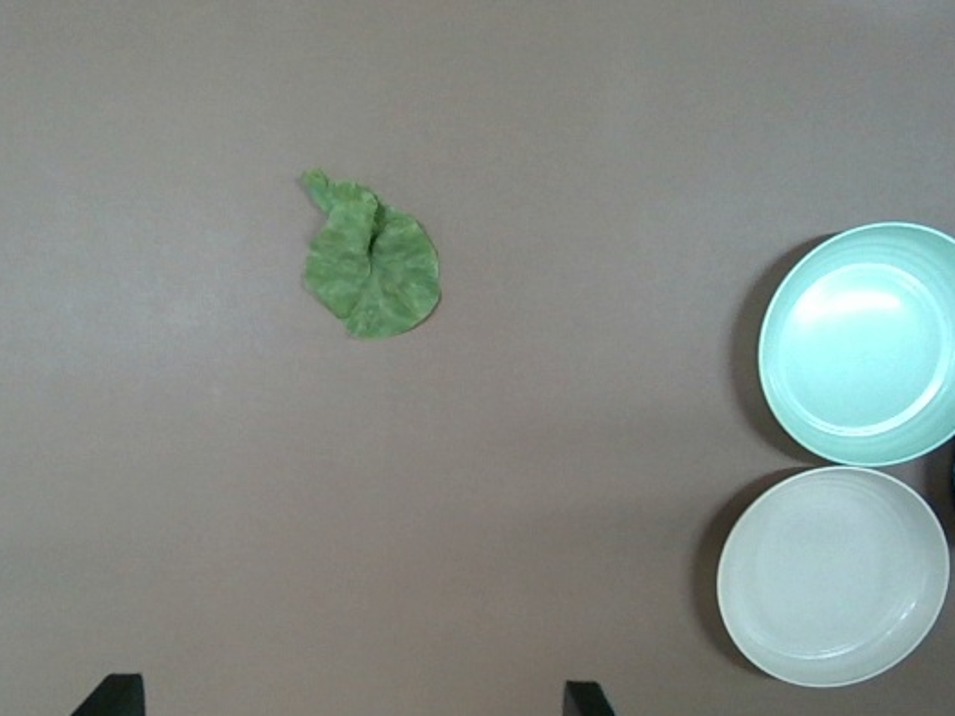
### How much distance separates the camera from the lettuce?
around 59.0 cm

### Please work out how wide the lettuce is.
around 10.5 cm

